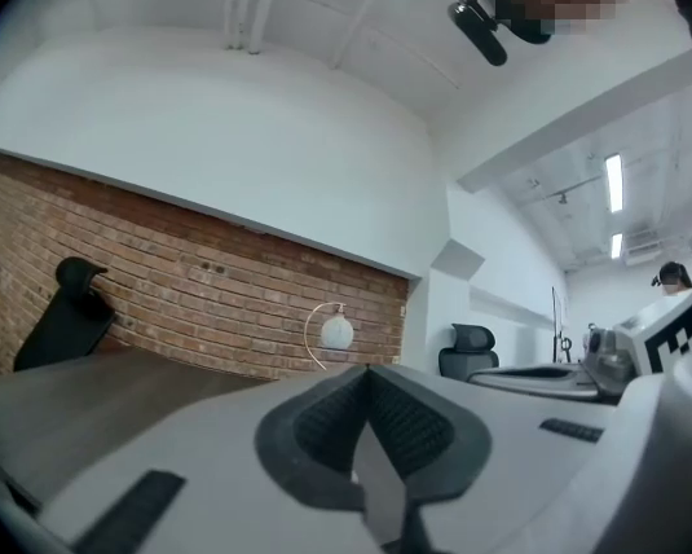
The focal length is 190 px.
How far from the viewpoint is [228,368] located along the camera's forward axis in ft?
2.47

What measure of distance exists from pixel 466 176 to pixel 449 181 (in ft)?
0.47

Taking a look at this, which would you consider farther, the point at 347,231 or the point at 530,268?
the point at 530,268

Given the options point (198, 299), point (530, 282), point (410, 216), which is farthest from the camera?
point (530, 282)

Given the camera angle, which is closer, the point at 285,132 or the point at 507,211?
the point at 285,132

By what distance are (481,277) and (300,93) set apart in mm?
1894

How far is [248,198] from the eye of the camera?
789 mm

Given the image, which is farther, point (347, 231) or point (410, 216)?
point (410, 216)

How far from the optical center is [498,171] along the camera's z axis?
96.6 centimetres

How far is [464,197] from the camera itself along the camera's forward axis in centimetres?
114.7

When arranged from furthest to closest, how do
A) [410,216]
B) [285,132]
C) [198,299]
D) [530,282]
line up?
[530,282] → [410,216] → [285,132] → [198,299]

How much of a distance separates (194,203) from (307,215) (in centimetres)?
50.5

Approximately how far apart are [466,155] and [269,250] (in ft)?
4.67

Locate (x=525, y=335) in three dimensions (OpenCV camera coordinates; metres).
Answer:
(2.389, 0.824, 1.950)

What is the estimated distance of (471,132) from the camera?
1061mm

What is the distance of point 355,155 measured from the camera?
3.517 feet

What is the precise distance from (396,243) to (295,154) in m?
0.74

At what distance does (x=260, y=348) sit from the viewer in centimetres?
82.6

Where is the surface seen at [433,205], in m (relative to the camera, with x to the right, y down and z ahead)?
(0.565, -0.467, 1.137)

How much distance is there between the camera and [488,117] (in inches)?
36.26

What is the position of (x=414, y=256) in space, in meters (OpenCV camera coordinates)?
(0.410, -0.120, 1.116)

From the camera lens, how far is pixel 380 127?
48.70 inches

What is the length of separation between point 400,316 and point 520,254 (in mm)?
1958
